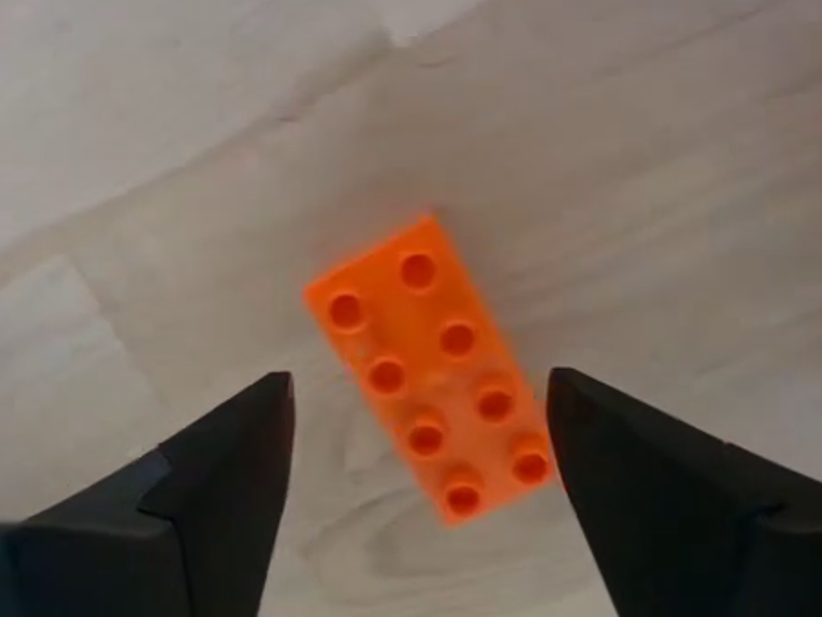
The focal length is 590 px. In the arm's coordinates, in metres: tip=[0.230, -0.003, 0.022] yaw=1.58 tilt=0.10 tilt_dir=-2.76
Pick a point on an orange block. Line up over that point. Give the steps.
Orange block: at (398, 307)
Spot straight below the gripper: (415, 375)
Gap right in the picture ≈ -0.004 m
Gap up in the picture ≈ 0.015 m
Picture right, in the arm's axes = (cos(yaw), sin(yaw)) = (cos(1.58), sin(1.58)) = (-0.009, 1.000)
Picture up, in the arm's axes = (-sin(yaw), cos(yaw)) = (-1.000, -0.009)
Move = gap right × picture right + gap up × picture up = -0.004 × (-0.009, 1.000) + 0.015 × (-1.000, -0.009) = (-0.015, -0.004) m
New position = tip + move = (0.230, -0.003) + (-0.015, -0.004) = (0.215, -0.007) m
Length of the move = √((-0.015)² + (-0.004)²) = 0.016 m
Lined up before the move (within 0.02 m)? 0.016 < 0.02, so yes
